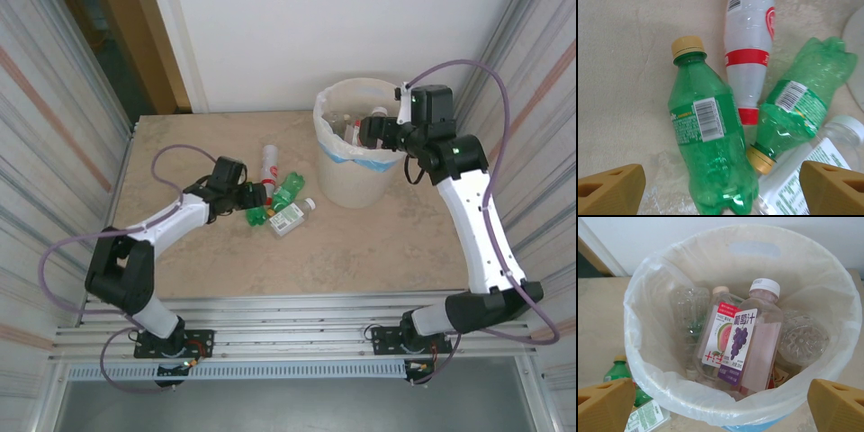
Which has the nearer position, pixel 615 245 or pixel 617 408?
pixel 617 408

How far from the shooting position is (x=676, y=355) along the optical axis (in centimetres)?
29.7

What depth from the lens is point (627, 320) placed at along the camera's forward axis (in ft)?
0.68

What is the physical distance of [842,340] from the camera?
6.45 inches

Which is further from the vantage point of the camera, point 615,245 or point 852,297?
point 615,245

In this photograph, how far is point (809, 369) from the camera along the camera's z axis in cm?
17.1

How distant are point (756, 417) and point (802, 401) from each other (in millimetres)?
41

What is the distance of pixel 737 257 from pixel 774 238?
0.230ft

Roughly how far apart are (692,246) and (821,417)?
0.27 meters

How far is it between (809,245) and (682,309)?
0.673ft

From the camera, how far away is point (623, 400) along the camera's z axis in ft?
0.28

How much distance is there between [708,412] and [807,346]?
14.0 cm

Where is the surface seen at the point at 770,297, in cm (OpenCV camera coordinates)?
(6.6, -3.4, 22.9)

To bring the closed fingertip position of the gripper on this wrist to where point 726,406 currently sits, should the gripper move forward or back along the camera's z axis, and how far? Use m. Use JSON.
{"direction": "forward", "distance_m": 0.057}

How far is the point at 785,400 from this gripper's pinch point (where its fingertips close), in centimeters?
7.8

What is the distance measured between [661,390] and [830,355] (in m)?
0.16

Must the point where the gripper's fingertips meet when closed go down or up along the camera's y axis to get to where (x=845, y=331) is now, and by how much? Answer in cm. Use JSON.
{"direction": "up", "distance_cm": 2.6}

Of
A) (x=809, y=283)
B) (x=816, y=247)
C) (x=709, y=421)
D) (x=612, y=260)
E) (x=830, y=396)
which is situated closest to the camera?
(x=830, y=396)

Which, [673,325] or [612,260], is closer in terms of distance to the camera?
[673,325]

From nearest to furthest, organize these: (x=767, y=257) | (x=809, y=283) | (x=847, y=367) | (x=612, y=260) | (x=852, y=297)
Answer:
(x=852, y=297) < (x=809, y=283) < (x=767, y=257) < (x=847, y=367) < (x=612, y=260)

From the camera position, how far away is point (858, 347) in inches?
17.31

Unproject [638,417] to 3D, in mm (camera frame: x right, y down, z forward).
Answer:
(-187, 216, 400)

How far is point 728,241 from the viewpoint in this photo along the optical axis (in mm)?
284

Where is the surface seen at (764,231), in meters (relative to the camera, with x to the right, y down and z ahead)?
(0.068, -0.137, 0.263)

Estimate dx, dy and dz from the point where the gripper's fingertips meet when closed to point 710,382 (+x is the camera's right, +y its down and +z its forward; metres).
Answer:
(-0.015, 0.048, 0.152)

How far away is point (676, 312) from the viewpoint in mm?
289

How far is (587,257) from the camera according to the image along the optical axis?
67.5cm
